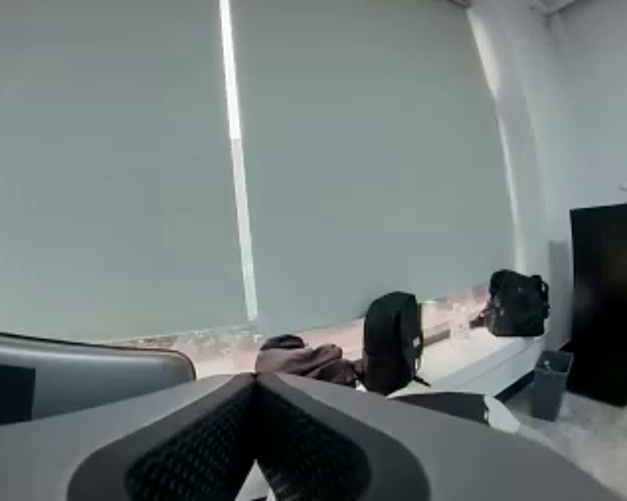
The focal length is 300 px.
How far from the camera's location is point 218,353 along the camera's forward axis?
1.222 m

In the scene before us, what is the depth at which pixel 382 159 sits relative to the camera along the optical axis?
1.370m

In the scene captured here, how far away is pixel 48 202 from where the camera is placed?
0.789 meters

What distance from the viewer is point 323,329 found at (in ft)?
4.197

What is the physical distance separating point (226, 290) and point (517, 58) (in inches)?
87.55

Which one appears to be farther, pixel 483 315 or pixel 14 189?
pixel 483 315

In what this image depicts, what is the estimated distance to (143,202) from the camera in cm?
94.0

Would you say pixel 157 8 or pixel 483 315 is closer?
pixel 157 8

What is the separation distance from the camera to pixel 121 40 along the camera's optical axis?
853 millimetres

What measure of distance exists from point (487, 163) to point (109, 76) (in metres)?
2.033

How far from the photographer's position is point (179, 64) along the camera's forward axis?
3.153 ft

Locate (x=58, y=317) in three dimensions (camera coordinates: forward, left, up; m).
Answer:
(0.822, 0.884, -0.261)

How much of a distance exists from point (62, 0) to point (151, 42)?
0.468 meters

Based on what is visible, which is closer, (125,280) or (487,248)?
(125,280)

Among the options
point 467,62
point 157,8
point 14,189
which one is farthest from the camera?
point 467,62

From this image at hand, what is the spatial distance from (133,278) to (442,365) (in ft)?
4.610

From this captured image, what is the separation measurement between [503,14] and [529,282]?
5.684ft

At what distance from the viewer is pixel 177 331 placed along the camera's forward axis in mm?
1013

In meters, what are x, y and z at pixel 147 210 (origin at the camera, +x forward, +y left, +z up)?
(0.948, 0.584, 0.135)

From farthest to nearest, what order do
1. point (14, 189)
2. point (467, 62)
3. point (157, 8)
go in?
point (467, 62)
point (157, 8)
point (14, 189)

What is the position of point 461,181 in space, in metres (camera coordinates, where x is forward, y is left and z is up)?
(1.616, -0.837, 0.371)

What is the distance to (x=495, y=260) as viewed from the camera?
1.774m

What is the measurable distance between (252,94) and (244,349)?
3.557ft
